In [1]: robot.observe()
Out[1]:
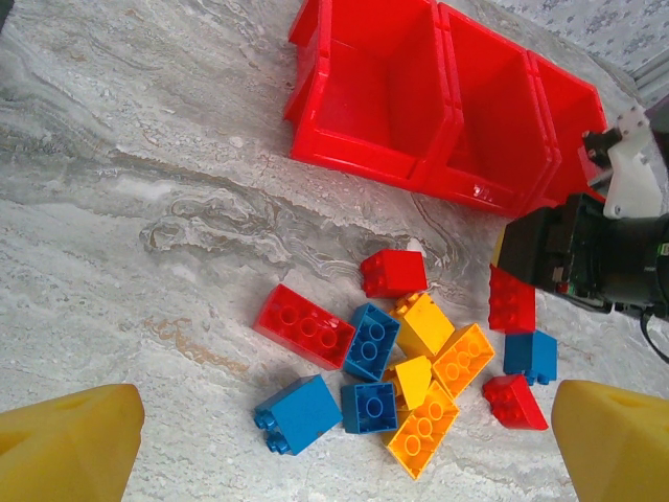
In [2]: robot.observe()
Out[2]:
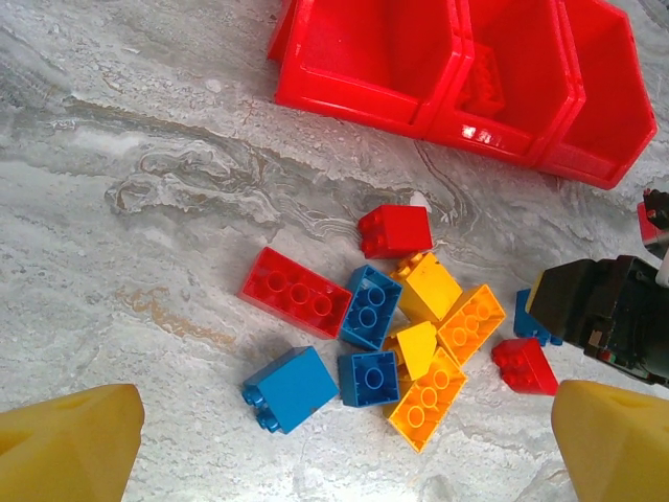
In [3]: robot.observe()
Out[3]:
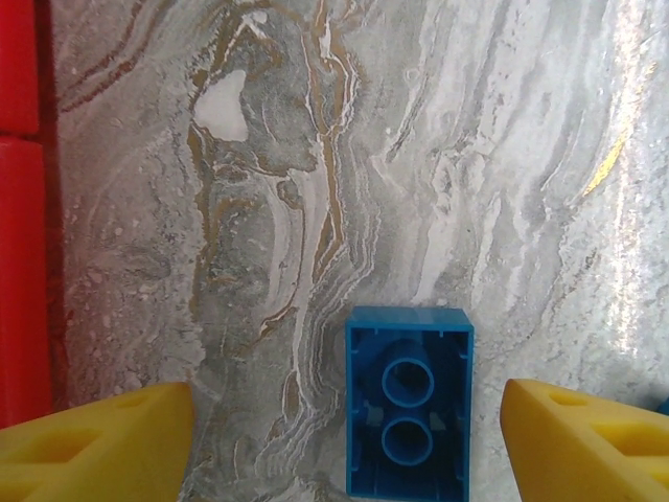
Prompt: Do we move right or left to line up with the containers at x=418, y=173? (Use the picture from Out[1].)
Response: right

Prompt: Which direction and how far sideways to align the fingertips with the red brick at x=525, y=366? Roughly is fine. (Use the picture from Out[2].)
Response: 5 inches right

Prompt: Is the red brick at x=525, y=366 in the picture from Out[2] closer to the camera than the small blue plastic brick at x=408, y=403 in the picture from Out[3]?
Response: no

